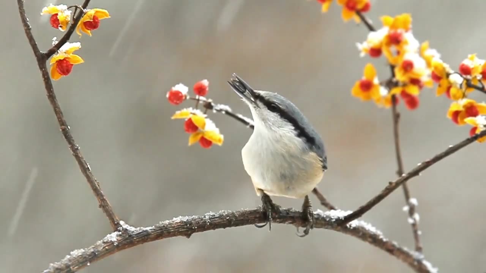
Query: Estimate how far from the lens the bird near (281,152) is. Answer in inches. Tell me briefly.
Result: The camera is separated from the bird near (281,152) by 15.5 inches.
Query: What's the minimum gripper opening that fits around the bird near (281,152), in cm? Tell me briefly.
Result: The real-world width of the bird near (281,152) is close to 4.7 centimeters.
